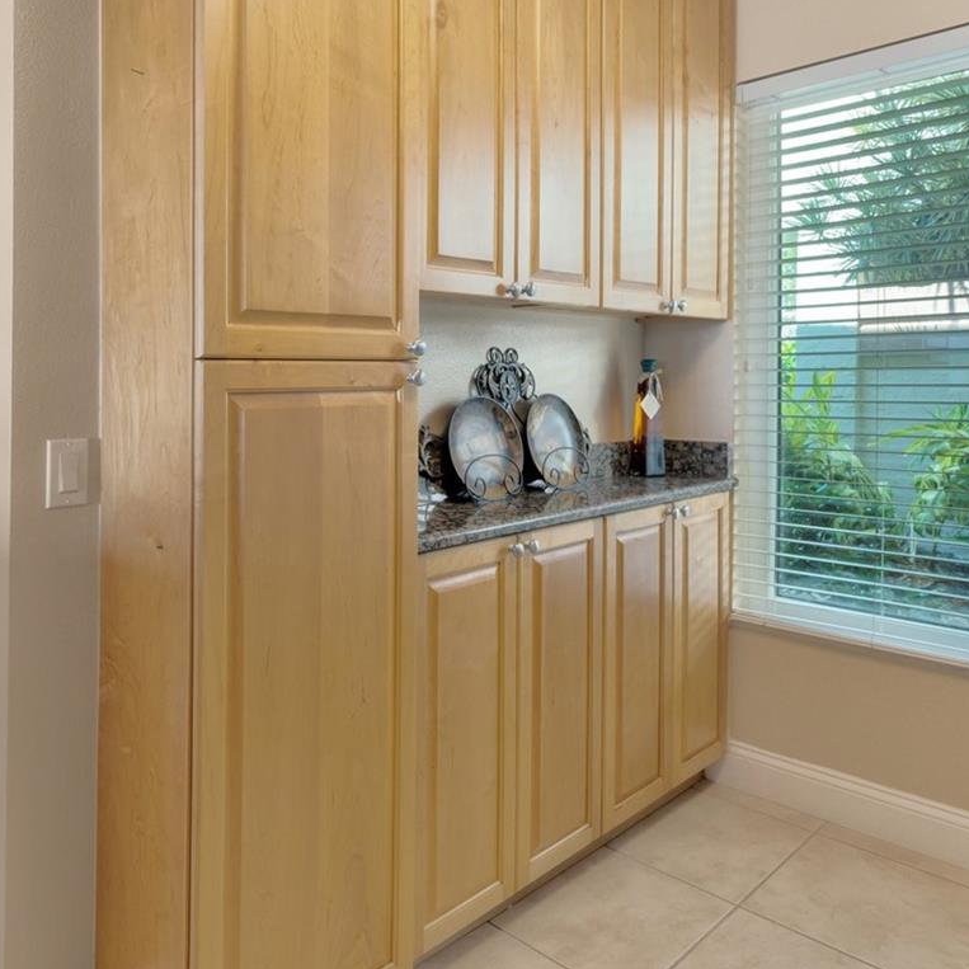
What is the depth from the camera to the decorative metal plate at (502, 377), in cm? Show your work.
Edges: (469, 380), (534, 380)
Real size across the line of sight ≈ 19.0 cm
Size in the image = 534 - 469 = 65 px
Focal length ≈ 870 px
Depth = focal length × real size / size in the image = 870 × 19.0 / 65 = 254.3 cm
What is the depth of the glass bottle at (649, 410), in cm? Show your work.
Edges: (646, 357), (651, 477)
Real size across the line of sight ≈ 39.8 cm
Size in the image = √((651 - 646)² + (477 - 357)²) = 120 px
Depth = focal length × real size / size in the image = 870 × 39.8 / 120 = 288.6 cm
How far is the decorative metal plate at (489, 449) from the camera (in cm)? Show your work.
Edges: (483, 397), (483, 501)
Real size across the line of sight ≈ 28.6 cm
Size in the image = 501 - 397 = 104 px
Depth = focal length × real size / size in the image = 870 × 28.6 / 104 = 239.2 cm
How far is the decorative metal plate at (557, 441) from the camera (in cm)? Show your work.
Edges: (556, 394), (556, 490)
Real size across the line of sight ≈ 28.2 cm
Size in the image = 490 - 394 = 96 px
Depth = focal length × real size / size in the image = 870 × 28.2 / 96 = 255.6 cm
